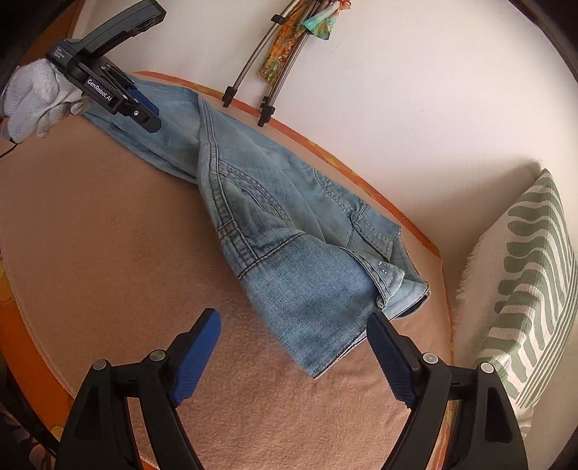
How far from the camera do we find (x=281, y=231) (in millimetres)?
140

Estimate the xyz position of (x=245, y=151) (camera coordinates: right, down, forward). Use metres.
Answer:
(-0.052, -0.111, 0.233)

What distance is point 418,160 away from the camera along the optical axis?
423 millimetres

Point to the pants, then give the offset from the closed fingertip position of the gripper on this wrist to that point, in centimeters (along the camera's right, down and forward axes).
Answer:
(289, 253), offset (-0.2, -3.5, 0.7)

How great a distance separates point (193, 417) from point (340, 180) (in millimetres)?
424

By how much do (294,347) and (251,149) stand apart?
21.8cm

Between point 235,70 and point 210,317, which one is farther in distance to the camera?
point 235,70

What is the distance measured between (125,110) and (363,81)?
458 mm

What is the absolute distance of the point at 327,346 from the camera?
0.127 m

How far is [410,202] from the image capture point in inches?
19.18

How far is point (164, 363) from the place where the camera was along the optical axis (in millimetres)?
63

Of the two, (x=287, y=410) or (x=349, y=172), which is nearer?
(x=287, y=410)

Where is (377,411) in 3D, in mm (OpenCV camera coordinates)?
(78, 146, 155)

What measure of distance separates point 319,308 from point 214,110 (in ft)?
1.251

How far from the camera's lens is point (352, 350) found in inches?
7.41

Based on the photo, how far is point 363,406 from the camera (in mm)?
153

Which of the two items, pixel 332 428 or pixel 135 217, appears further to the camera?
pixel 135 217

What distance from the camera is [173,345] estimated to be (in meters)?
0.074
